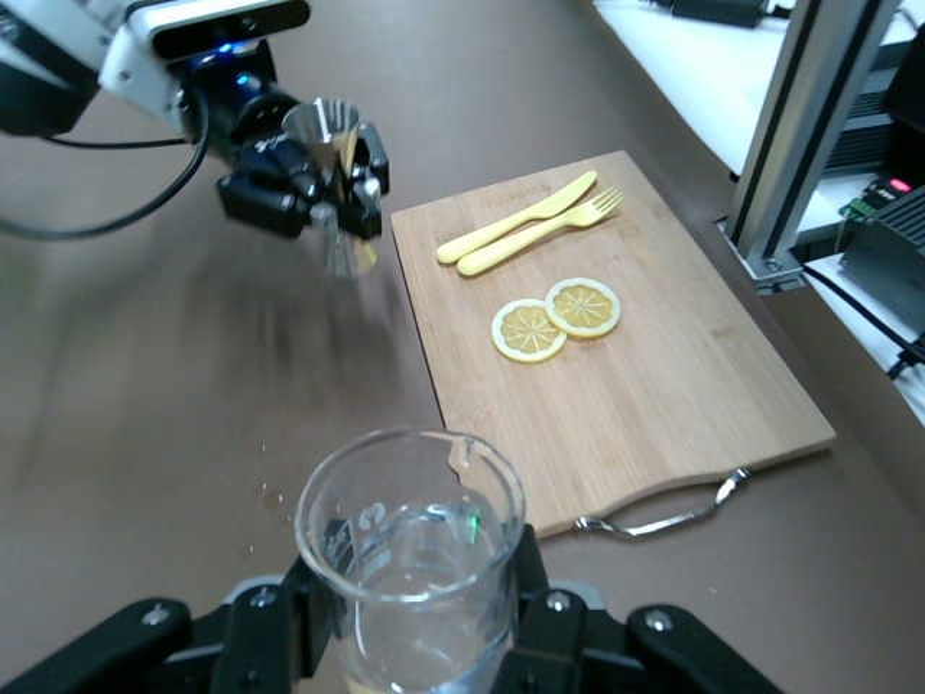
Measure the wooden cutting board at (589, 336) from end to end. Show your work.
True size: about 23.4 cm
Edges: (434, 385), (730, 293)
Size in the image = sqrt((730 - 434)^2 + (385 - 293)^2) = 310 px
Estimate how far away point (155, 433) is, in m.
0.441
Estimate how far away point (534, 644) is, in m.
0.099
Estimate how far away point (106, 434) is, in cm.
44.7
